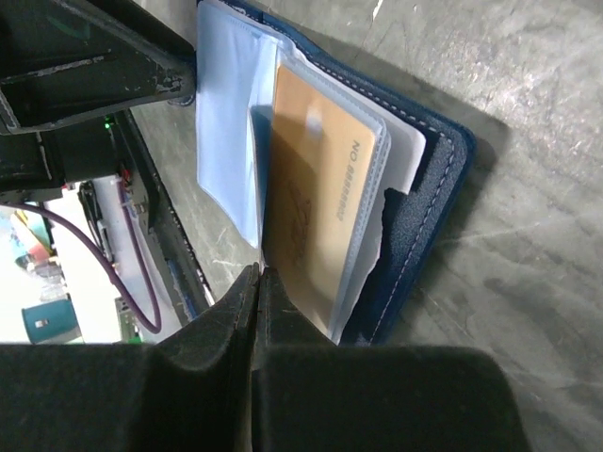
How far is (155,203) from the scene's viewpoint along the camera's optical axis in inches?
14.58

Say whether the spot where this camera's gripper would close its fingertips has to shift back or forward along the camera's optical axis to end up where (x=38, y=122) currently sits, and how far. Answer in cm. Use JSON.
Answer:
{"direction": "forward", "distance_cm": 2.7}

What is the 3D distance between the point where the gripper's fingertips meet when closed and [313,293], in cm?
2.1

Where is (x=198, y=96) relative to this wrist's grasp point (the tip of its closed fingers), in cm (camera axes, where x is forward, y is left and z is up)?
(5.3, 3.7, 8.3)

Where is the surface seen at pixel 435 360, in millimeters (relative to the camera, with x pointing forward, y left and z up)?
(33, -11, -11)

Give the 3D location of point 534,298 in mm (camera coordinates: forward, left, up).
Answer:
(95, -52, -16)

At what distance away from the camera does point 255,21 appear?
14.9 centimetres

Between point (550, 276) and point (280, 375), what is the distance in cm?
8.1

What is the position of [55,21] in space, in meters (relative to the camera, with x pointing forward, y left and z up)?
(0.160, 0.101, 0.084)

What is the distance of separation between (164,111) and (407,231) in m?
0.237

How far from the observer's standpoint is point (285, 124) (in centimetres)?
13.8

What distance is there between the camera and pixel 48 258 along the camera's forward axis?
9.327 feet

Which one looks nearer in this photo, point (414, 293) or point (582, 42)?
point (582, 42)

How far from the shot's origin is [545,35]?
79mm

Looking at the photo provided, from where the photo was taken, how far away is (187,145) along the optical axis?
269 millimetres

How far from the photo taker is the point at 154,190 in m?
0.362

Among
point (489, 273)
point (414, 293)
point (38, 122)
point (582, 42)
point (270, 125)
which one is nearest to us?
point (582, 42)

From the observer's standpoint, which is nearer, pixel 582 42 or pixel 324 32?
pixel 582 42

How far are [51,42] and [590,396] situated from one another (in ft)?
0.702

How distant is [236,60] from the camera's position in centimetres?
16.0

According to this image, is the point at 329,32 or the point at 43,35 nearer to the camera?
the point at 329,32

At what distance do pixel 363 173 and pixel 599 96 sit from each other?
50 millimetres

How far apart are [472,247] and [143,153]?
335 millimetres

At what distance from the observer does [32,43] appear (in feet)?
0.526

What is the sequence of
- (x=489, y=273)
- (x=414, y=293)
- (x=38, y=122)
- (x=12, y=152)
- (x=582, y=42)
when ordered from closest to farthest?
(x=582, y=42)
(x=489, y=273)
(x=414, y=293)
(x=38, y=122)
(x=12, y=152)

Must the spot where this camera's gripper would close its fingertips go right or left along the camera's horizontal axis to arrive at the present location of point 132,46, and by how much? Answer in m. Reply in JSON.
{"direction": "left", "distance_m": 0.060}

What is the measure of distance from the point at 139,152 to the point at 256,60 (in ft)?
0.879
